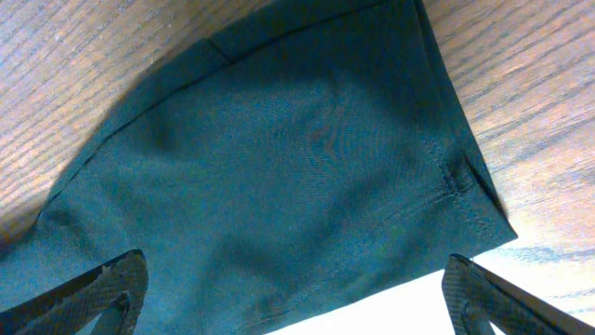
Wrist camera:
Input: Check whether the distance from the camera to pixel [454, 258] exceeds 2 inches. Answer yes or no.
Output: yes
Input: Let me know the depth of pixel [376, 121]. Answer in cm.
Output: Close to 11.4 centimeters.
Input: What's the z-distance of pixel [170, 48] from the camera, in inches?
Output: About 4.5 inches from the camera.
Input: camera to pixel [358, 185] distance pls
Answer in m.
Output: That's 0.128 meters.
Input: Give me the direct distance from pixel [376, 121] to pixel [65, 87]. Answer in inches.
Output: Somewhere around 5.1 inches.
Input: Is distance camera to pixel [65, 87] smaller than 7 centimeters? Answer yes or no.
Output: no
